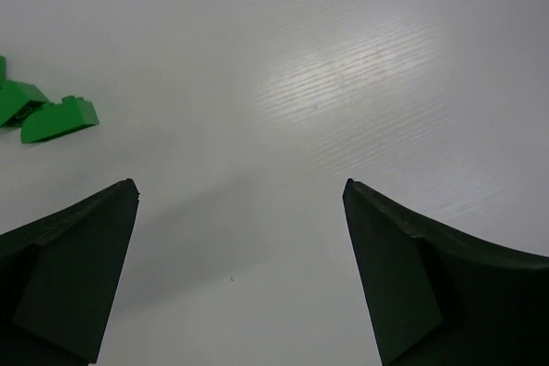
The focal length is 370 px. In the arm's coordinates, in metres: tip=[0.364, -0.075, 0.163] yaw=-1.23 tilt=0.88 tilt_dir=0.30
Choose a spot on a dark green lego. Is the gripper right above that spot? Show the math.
Dark green lego: at (6, 108)
Spot straight below the gripper: (237, 167)
Offset right in the image: about -0.165 m
Offset up in the image: about 0.046 m
Image right, in the arm's axes = (cos(yaw), sin(yaw)) = (cos(-1.23), sin(-1.23)) = (0.334, -0.942)
Image up, in the arm's axes = (-sin(yaw), cos(yaw)) = (0.942, 0.334)
Move = offset right * image right + offset up * image up = -0.165 * (0.334, -0.942) + 0.046 * (0.942, 0.334) = (-0.012, 0.171) m
Goal = tip + move = (0.364, -0.075) + (-0.012, 0.171) = (0.352, 0.096) m
Length of the move = sqrt((-0.012)^2 + 0.171^2) = 0.171 m
Lined up (within 0.02 m)? 0.171 >= 0.02, so no
